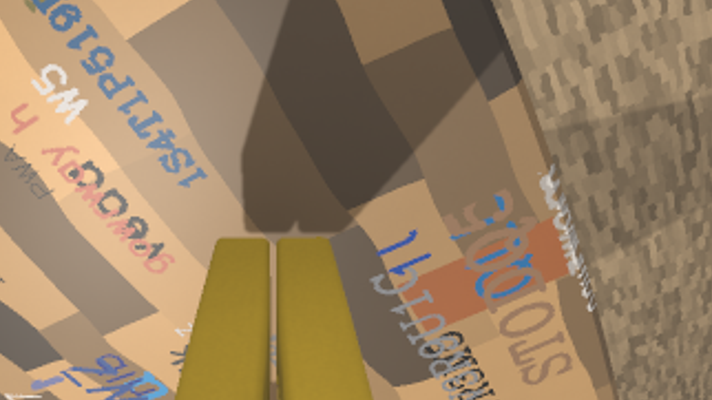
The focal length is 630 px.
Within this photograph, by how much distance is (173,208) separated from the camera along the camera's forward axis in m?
0.122

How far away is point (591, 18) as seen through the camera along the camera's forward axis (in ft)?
3.602

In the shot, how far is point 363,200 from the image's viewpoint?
0.125 metres

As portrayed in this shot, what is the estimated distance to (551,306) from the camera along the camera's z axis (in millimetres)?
151

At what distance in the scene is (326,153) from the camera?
117 mm

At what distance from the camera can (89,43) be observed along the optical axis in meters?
0.098

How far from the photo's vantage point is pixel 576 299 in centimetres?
15.1
